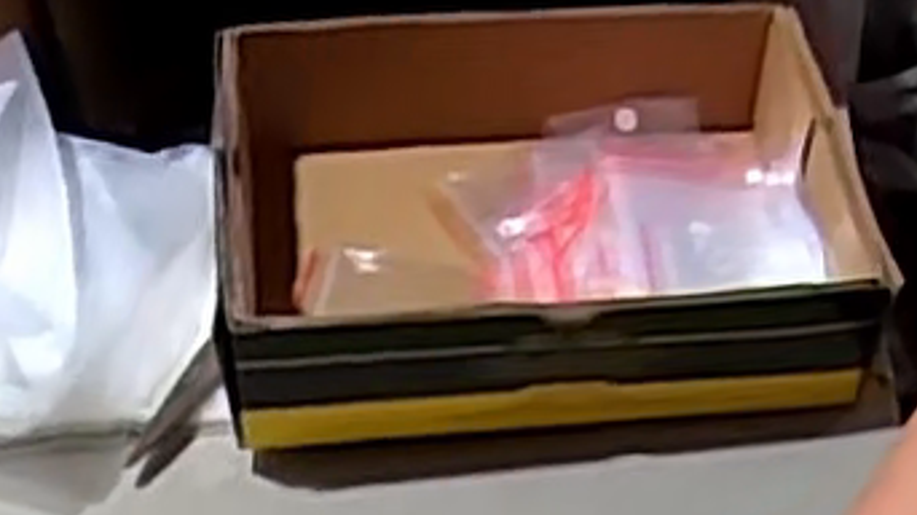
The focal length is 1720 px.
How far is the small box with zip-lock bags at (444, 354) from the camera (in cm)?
71.2
